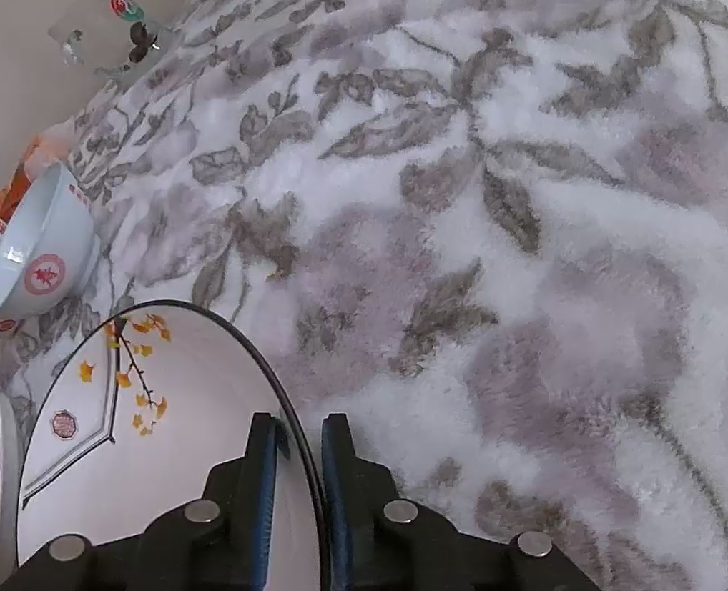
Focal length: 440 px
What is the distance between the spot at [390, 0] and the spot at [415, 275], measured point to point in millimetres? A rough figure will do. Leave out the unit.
170

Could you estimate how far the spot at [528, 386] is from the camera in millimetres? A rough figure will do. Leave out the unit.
106

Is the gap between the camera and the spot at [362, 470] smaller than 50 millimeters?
nope

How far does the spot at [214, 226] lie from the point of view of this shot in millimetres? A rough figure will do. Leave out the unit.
191

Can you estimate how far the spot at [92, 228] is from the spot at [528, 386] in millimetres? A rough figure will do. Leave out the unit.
257

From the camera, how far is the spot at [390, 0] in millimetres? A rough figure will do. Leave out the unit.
202

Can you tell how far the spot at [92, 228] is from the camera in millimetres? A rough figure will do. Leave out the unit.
236

